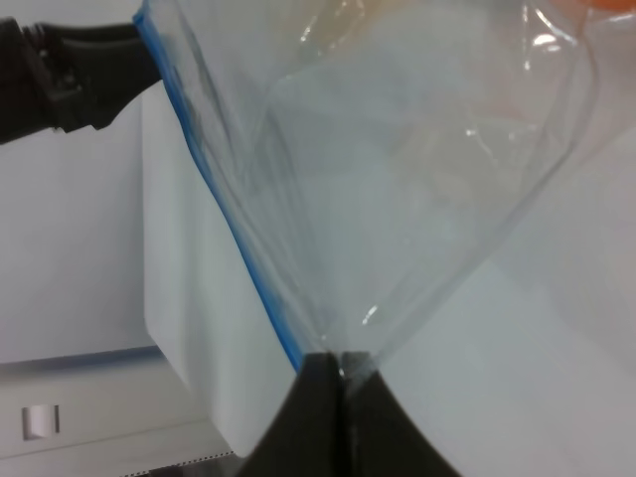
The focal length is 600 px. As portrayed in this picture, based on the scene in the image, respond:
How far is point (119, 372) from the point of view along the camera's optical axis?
35.78 inches

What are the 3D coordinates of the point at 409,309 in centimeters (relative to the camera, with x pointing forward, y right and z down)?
(30.0, 4.7, 3.4)

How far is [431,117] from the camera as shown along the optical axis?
0.954 ft

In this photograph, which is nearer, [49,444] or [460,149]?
[460,149]

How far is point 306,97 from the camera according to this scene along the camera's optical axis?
373mm

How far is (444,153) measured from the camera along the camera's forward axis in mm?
286

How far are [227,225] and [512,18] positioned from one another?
0.320 m

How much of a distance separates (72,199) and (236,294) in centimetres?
34.7

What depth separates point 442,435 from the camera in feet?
0.916

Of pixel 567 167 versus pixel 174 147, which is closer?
pixel 567 167

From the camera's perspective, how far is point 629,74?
19.6 cm

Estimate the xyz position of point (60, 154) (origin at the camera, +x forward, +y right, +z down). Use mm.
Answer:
(723, -306, -105)

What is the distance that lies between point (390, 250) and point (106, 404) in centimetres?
75.2

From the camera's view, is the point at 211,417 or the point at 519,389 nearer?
the point at 519,389

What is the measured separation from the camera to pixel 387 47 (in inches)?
12.15

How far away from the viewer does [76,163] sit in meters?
0.734

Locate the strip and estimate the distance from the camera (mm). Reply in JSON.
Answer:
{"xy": [225, 214], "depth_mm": 500}

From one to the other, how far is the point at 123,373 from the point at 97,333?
0.487 feet
